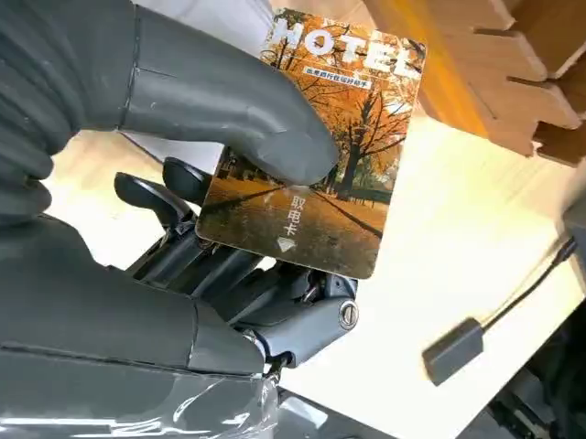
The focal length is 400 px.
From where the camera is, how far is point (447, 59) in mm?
192

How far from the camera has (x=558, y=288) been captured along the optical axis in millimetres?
455

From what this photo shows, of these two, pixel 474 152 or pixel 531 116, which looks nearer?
pixel 531 116

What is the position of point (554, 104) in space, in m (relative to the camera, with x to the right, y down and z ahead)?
(0.105, -0.046, 0.150)

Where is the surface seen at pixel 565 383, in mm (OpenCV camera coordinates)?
(495, 299, 675)

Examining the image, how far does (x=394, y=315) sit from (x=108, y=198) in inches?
9.75

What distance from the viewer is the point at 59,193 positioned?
229 mm

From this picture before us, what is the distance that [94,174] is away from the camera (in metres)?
0.231

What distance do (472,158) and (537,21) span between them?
148 millimetres

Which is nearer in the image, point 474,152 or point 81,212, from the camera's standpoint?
point 81,212

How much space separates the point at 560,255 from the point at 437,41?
32.8cm

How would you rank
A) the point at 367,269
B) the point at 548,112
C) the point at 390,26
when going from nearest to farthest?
the point at 367,269
the point at 548,112
the point at 390,26

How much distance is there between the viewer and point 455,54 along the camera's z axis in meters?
0.182

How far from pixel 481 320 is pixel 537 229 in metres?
0.113

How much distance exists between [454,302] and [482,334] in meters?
0.058

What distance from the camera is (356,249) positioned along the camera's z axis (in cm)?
12.1

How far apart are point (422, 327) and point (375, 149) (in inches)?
11.68

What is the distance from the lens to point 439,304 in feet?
1.211

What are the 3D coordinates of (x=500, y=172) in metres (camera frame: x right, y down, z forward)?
(0.179, -0.041, 0.328)

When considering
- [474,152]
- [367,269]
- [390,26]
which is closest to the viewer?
[367,269]

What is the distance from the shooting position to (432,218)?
1.051 feet

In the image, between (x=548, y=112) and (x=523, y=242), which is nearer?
(x=548, y=112)

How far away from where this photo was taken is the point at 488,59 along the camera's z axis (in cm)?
16.5
